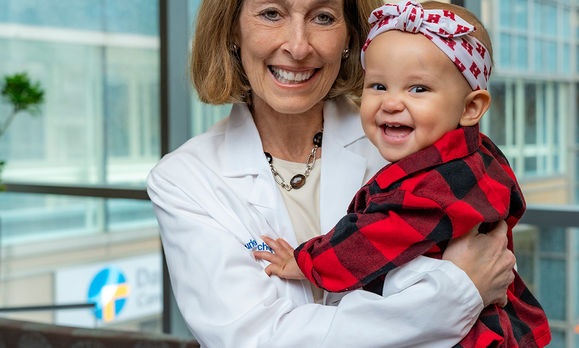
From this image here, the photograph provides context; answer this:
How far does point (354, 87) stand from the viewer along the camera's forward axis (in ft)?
5.55

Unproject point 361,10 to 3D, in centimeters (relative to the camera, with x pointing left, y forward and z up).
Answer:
(-17, 156, 38)

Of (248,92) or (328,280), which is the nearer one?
(328,280)

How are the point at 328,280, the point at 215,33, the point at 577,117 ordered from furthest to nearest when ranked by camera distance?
the point at 577,117 > the point at 215,33 > the point at 328,280

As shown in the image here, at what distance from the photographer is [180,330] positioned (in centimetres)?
400

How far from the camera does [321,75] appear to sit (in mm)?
1537

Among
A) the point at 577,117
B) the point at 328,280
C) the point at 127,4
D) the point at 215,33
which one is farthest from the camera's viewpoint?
the point at 127,4

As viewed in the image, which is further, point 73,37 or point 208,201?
point 73,37

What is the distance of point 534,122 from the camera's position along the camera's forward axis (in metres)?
3.04

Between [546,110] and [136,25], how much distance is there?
9.08ft

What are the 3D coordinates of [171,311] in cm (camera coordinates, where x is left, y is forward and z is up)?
(68, 399, -80)

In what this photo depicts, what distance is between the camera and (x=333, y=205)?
151 centimetres

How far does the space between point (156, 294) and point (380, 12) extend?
3.80 metres

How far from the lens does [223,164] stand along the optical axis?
1.55 metres

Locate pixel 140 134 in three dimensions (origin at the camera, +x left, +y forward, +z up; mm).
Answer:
(1002, 4622, 266)

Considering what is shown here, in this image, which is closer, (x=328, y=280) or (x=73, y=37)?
(x=328, y=280)

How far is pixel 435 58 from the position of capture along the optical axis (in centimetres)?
125

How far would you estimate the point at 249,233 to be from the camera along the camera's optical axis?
56.6 inches

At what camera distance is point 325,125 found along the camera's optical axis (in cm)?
165

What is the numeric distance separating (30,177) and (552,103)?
12.9 ft

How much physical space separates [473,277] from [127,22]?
12.6 ft

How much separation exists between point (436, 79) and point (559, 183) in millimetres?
1972

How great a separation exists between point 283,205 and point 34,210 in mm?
4216
